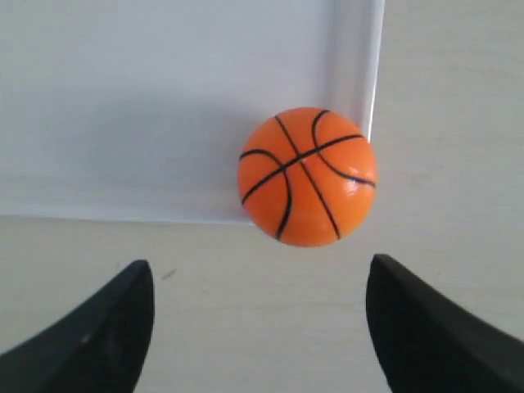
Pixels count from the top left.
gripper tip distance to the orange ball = 4.8 cm
